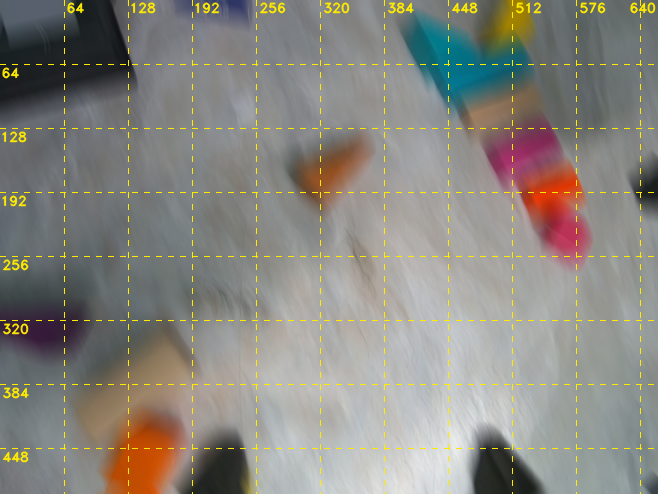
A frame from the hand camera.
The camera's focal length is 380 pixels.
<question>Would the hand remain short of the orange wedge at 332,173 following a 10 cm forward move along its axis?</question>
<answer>Yes</answer>
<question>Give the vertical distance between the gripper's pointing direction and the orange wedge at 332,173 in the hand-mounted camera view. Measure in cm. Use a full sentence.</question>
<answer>The vertical component of the orange wedge at 332,173's offset from the gripper axis, in the wrist image, is 0.5 cm up.</answer>
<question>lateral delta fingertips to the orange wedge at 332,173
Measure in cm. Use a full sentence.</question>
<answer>The horizontal offset in the image from the tool tip to the orange wedge at 332,173 is 1.7 cm left.</answer>
